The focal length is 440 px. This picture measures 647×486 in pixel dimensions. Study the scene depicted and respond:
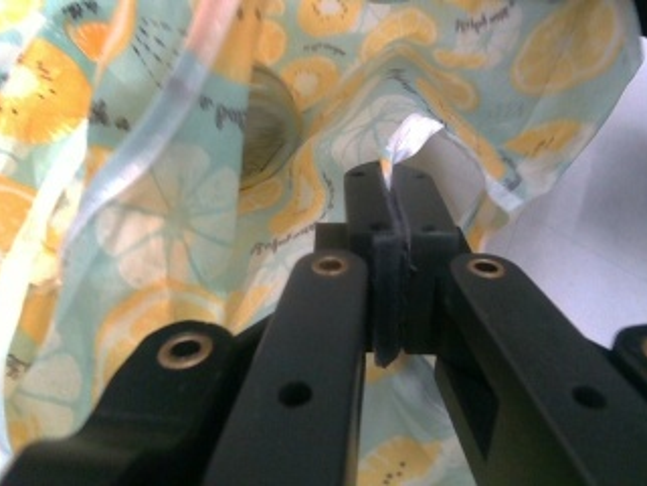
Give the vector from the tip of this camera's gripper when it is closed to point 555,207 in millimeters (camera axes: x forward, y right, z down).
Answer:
(175, 143, -19)

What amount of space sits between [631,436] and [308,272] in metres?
0.05

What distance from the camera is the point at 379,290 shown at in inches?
3.37

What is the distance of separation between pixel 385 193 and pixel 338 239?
1.8cm

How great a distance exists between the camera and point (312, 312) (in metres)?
0.07

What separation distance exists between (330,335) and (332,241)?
0.114 ft

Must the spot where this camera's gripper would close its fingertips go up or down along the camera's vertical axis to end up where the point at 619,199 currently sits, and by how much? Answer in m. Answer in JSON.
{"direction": "up", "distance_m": 0.026}

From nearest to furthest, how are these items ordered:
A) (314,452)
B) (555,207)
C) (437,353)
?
1. (314,452)
2. (437,353)
3. (555,207)

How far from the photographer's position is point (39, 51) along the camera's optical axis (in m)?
0.17

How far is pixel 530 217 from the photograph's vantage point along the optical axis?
273mm

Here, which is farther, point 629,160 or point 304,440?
point 629,160

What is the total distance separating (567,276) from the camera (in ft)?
0.85

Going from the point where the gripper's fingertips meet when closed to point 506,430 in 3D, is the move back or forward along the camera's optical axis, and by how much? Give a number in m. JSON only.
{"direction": "back", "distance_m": 0.049}

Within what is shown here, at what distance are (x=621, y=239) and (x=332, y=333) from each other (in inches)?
11.58

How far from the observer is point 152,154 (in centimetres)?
14.4

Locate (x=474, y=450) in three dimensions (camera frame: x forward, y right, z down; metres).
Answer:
(0.071, 0.025, 0.034)

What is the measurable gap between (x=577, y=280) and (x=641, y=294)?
4.7cm

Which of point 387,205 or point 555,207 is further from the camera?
point 555,207

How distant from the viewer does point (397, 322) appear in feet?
0.29

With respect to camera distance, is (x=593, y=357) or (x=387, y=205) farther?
(x=387, y=205)

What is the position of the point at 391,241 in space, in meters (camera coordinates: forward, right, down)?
(0.084, 0.013, 0.000)

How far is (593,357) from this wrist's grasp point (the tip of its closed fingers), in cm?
6.0

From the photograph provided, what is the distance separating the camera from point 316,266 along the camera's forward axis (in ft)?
0.26

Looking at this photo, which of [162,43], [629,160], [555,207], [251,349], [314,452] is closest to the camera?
[314,452]

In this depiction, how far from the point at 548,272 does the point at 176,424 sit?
260 millimetres

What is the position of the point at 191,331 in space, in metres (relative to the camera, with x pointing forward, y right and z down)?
(0.067, -0.020, 0.013)

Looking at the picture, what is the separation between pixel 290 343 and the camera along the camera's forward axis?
0.06m
